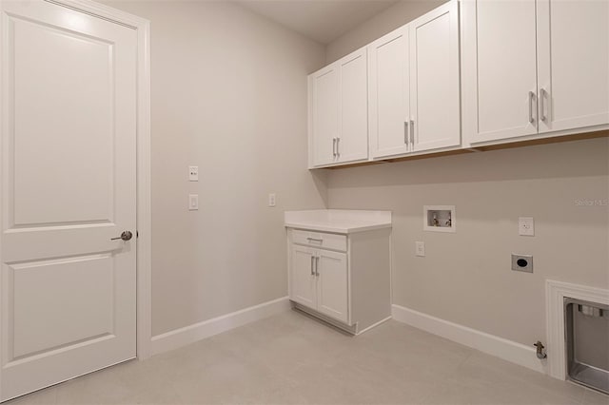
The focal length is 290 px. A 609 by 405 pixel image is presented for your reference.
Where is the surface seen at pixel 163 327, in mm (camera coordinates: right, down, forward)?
(-1074, 951, 2178)

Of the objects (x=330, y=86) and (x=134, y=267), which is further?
(x=330, y=86)

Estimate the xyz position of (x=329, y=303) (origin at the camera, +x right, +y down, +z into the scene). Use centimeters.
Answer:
(22, 88, 247)

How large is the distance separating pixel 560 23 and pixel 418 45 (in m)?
0.83

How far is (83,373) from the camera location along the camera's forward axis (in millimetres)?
1858

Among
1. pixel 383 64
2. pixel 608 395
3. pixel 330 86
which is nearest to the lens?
pixel 608 395

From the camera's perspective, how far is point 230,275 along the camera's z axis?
2.54m

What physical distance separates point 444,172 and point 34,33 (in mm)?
2912

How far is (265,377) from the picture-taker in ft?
5.98

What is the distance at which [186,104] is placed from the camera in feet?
7.53

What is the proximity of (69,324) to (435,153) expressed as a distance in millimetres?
2745

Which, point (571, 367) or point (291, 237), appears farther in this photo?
point (291, 237)

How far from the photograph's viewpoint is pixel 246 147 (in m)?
2.66

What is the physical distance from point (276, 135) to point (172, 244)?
1.40m

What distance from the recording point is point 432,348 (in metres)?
2.14

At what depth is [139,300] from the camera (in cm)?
207

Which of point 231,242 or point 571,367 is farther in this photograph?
point 231,242

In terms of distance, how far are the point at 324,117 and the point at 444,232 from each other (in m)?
1.58

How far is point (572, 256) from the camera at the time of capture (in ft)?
5.72

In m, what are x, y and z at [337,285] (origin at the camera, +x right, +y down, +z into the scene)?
(0.28, 0.70, 2.41)

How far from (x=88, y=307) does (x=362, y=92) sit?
2647 mm

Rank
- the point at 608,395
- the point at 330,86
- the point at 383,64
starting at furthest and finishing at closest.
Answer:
the point at 330,86 → the point at 383,64 → the point at 608,395

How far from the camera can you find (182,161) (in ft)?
7.45
